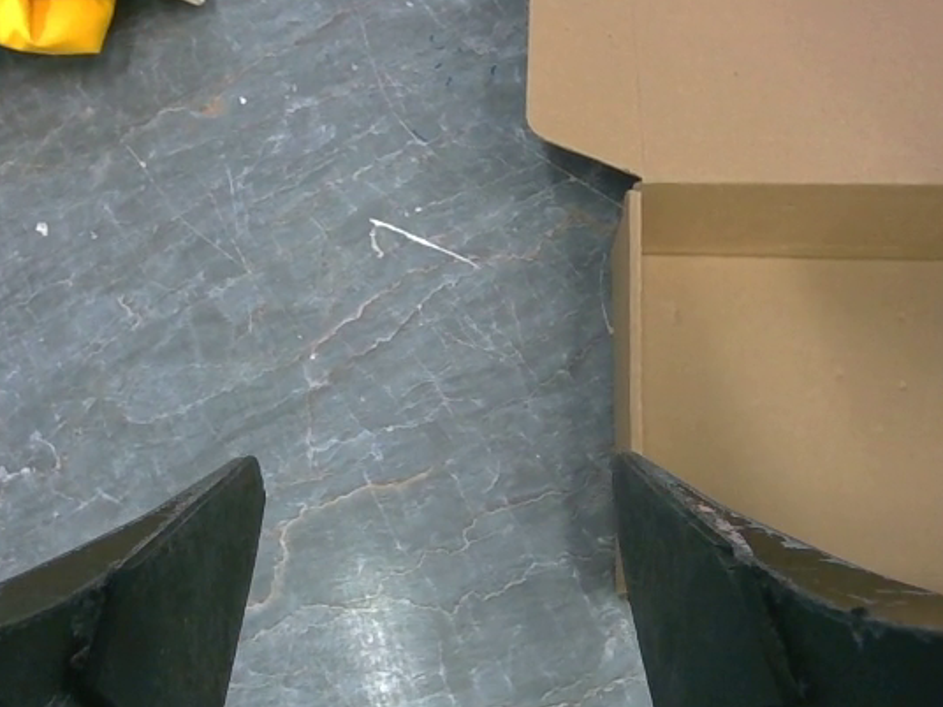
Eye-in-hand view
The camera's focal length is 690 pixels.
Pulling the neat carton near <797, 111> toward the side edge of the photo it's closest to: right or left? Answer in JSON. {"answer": "right"}
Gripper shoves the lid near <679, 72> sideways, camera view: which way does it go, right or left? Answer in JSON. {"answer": "right"}
